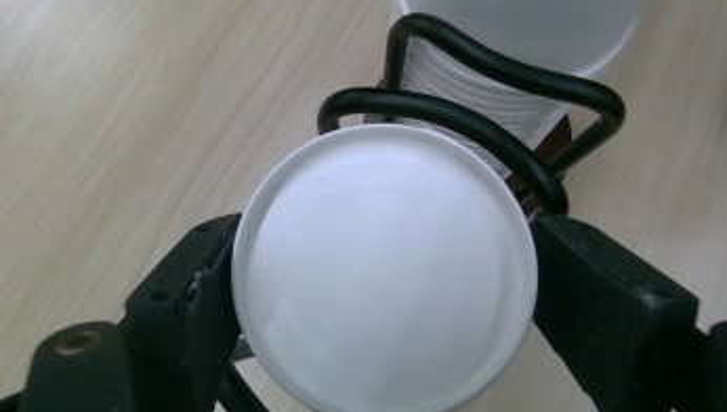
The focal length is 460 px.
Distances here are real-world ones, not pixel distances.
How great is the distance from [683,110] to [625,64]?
4.0 centimetres

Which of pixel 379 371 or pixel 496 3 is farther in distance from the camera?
pixel 496 3

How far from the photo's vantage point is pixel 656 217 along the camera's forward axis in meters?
0.24

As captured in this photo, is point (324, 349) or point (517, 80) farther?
point (517, 80)

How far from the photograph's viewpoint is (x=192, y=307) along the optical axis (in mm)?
68

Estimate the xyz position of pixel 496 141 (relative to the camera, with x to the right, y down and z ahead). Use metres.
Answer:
(0.026, -0.012, 0.090)

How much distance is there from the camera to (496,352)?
0.250 ft

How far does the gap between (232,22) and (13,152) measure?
0.473 ft

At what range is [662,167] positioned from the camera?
0.25m

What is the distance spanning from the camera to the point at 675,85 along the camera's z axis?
260 millimetres

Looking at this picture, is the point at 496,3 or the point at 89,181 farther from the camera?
the point at 89,181

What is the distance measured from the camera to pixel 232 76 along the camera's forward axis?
26.0 centimetres

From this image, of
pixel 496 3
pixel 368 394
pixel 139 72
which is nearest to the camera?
pixel 368 394

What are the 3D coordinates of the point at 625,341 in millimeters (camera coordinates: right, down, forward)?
(40, 21, 70)

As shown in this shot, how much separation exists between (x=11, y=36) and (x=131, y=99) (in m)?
0.09

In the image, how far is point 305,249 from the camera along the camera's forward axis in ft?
0.26

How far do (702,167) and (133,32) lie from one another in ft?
1.08

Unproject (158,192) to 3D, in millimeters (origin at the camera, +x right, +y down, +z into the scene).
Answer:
(-111, -7, 241)

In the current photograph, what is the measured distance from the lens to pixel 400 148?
0.08m

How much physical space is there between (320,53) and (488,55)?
0.17 m

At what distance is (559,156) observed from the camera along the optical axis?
157mm

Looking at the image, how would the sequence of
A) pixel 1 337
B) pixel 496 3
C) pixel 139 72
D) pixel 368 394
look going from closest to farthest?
pixel 368 394 < pixel 496 3 < pixel 1 337 < pixel 139 72

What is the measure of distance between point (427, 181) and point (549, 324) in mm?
37
